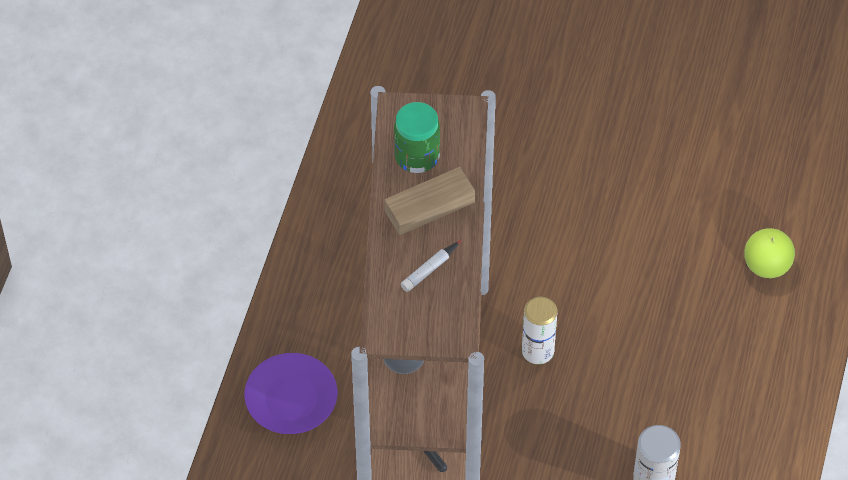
the marker at [428, 267] observed depth	387 centimeters
distance the plate at [290, 393] to the jar at [417, 137]	68 centimeters
Euclidean distance the point at [752, 262] to the can at [657, 454]	44 centimeters
distance from camera to the can at [657, 454]	421 centimeters
